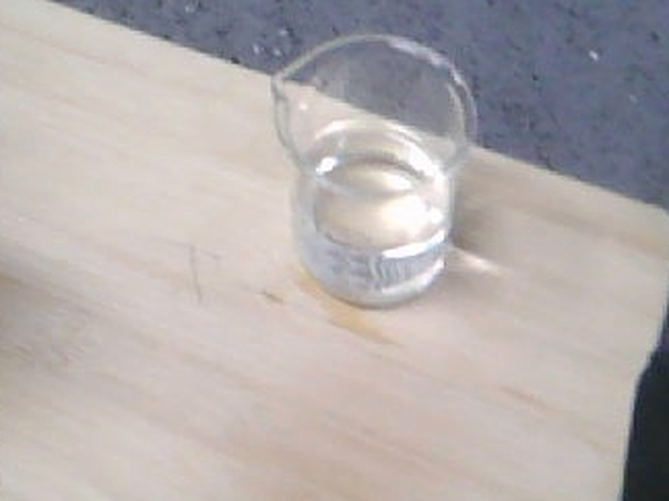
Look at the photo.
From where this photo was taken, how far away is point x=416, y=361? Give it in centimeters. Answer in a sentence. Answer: The image puts point x=416, y=361 at a depth of 27.2 centimetres.
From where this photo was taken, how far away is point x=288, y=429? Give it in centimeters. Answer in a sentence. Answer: The image puts point x=288, y=429 at a depth of 26.2 centimetres.
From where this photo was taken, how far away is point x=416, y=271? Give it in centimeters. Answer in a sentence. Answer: The image puts point x=416, y=271 at a depth of 27.3 centimetres.
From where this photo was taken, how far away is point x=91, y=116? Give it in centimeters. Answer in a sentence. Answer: The image puts point x=91, y=116 at a depth of 31.5 centimetres.
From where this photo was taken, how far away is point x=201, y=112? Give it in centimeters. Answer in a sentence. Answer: The image puts point x=201, y=112 at a depth of 31.6 centimetres.
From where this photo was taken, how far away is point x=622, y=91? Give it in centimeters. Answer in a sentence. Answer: The image puts point x=622, y=91 at a depth of 34.4 centimetres.
